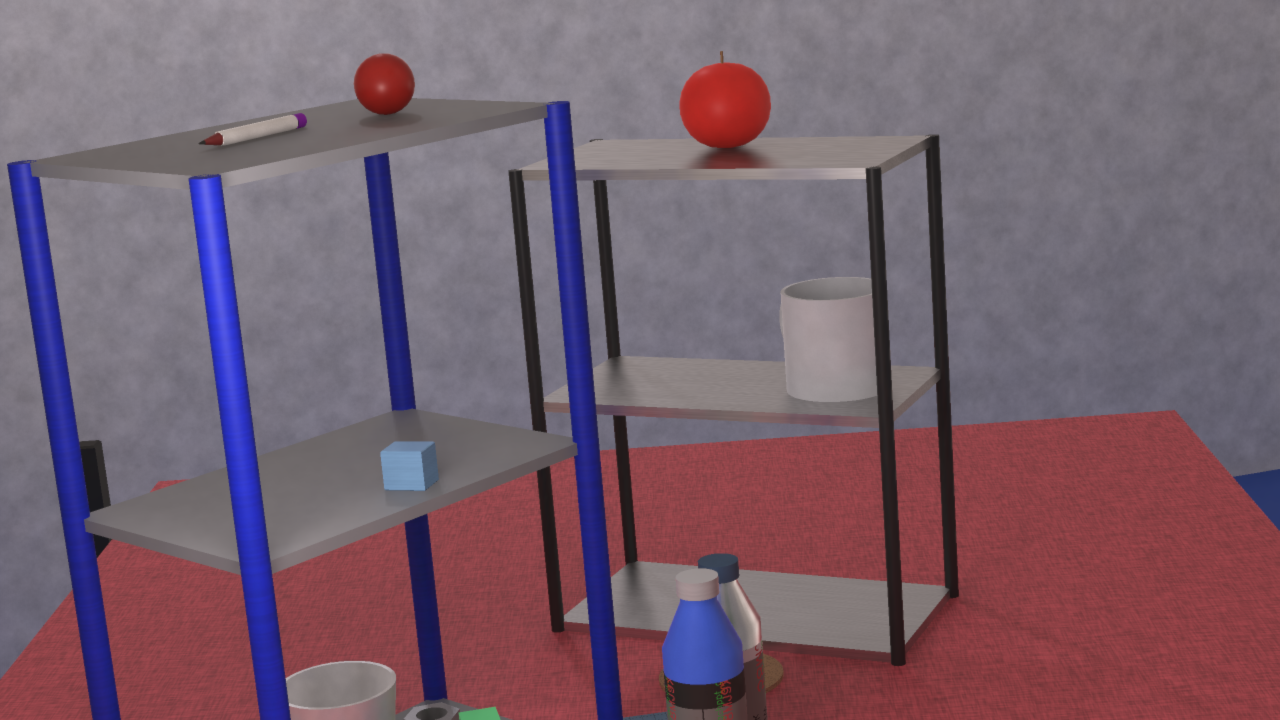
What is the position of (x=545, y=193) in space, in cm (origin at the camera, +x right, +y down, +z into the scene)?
(-19.5, -34.4, 428.6)

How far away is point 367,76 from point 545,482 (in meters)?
0.490

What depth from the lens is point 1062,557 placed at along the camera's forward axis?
192.6 cm

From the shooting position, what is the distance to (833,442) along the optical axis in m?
2.339

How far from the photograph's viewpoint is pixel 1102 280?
183.88 inches

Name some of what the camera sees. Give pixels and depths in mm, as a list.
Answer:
- pen (256, 130): 1384 mm
- block (409, 466): 1418 mm

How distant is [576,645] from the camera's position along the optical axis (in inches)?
71.22

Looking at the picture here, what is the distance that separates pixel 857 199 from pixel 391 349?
2.947 metres

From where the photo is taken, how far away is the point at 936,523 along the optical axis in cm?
204.6

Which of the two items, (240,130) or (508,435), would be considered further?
(508,435)

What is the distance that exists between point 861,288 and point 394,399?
1.375ft

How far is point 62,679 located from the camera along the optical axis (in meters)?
1.826

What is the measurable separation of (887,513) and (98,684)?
63.1cm

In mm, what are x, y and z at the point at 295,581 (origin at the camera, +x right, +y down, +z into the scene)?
(-337, 217, 2027)

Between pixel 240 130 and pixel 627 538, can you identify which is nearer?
pixel 240 130

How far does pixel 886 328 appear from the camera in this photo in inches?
64.59

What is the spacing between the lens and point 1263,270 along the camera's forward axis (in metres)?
4.775

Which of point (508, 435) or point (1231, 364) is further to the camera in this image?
point (1231, 364)
